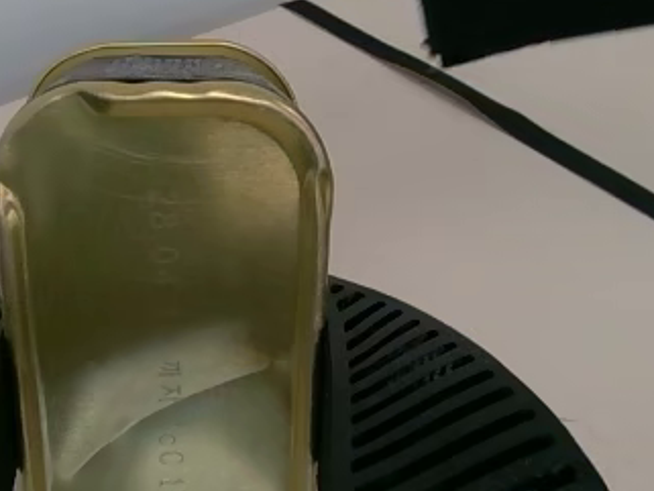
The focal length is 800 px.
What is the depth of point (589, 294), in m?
0.411
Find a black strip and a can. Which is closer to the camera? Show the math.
Black strip: pixel (593, 174), depth ≈ 48.2 cm
Can: pixel (166, 357), depth ≈ 11.5 cm
Comparison: 11.5 < 48.2
Closer: can
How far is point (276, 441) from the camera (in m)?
0.119
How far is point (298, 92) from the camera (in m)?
0.515
